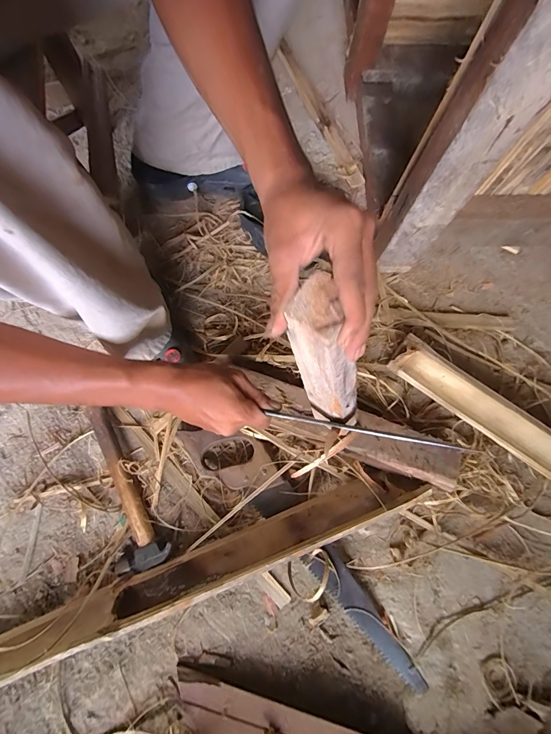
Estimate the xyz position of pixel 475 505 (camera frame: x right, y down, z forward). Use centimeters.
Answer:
(27.1, 18.7, 46.9)

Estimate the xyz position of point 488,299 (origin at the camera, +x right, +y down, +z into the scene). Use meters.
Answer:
(0.340, -0.108, 0.555)

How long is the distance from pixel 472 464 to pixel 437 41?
71.7 centimetres

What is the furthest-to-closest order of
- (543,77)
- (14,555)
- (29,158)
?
(14,555) → (543,77) → (29,158)

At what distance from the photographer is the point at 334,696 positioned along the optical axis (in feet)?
1.423

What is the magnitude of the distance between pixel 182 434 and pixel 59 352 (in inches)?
8.31

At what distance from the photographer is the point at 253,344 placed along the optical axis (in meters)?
0.528

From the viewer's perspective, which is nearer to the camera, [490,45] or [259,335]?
[490,45]

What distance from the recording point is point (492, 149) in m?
0.328

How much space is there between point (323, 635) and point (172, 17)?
663mm

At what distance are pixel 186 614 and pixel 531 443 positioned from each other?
0.507 m

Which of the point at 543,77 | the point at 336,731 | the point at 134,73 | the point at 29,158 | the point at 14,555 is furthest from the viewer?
the point at 134,73

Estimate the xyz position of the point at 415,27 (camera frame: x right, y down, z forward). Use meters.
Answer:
(0.238, -0.580, 0.592)

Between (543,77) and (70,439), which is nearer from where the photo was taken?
(543,77)

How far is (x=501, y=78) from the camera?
26.6cm

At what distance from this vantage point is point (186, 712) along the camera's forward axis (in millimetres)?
409

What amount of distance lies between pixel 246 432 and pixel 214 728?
33.8 centimetres

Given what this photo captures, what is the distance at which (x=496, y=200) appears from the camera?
47.5 centimetres

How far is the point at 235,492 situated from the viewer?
492 millimetres

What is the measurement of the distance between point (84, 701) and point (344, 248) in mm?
602

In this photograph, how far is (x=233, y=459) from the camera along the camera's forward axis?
0.508 meters

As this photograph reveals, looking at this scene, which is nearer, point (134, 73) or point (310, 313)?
point (310, 313)

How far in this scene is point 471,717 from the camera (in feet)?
1.317
